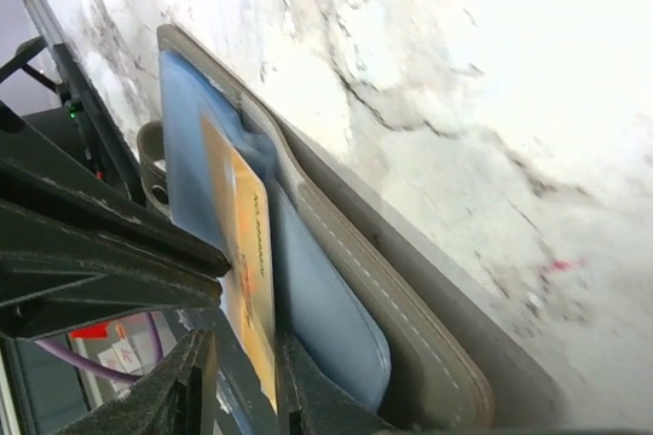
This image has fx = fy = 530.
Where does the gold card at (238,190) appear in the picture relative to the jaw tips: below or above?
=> above
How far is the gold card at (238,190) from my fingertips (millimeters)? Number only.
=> 43
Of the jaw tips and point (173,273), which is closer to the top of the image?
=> point (173,273)
